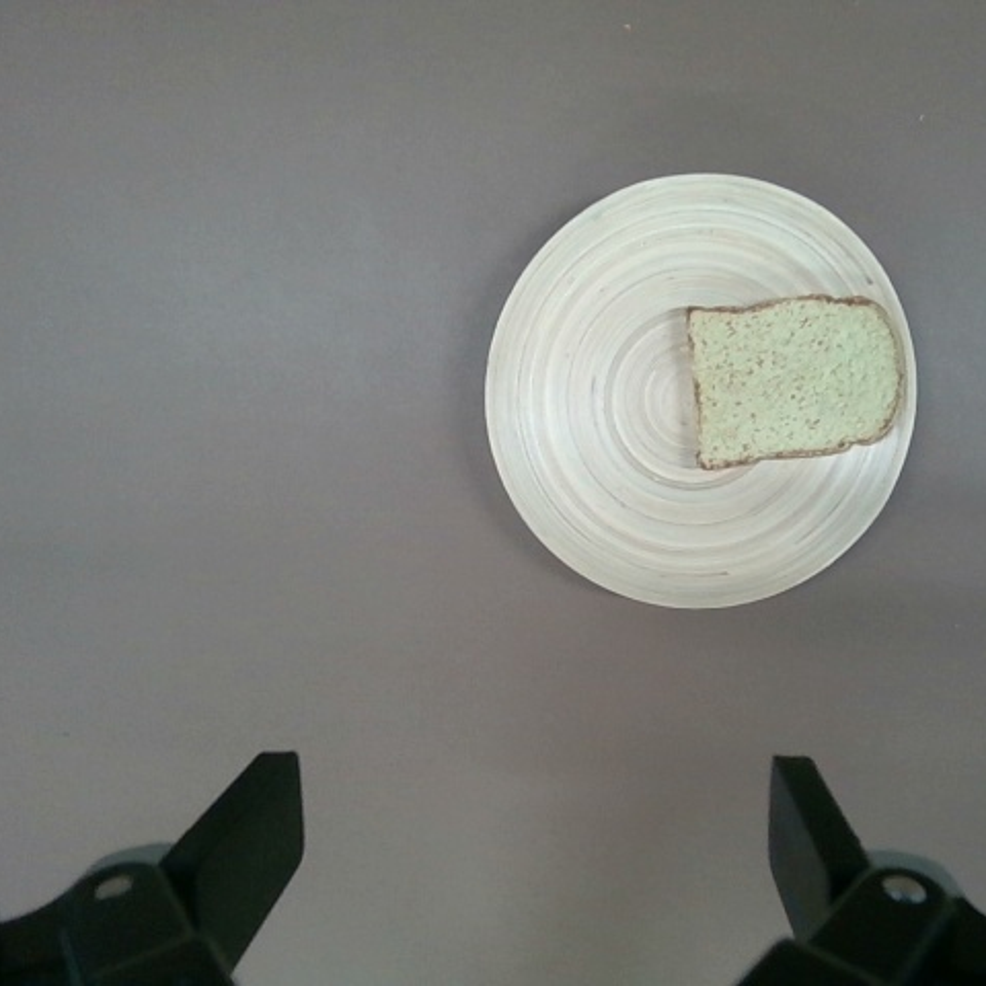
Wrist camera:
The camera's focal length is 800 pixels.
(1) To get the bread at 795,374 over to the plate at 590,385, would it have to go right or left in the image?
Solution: left
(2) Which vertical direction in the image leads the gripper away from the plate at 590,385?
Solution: down
